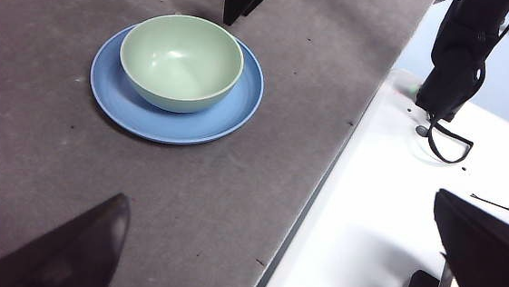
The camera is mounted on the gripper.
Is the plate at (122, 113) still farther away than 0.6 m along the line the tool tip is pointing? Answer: nope
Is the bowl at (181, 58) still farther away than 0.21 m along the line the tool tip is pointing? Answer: yep
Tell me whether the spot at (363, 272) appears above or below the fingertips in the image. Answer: below
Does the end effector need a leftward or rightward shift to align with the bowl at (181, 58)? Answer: left
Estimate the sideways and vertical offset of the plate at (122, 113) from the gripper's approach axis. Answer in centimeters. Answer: left: 18.3 cm and down: 10.2 cm
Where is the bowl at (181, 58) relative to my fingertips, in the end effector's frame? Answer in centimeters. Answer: left: 13.2 cm, down: 6.0 cm and forward: 41.3 cm
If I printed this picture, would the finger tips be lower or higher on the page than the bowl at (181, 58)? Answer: lower
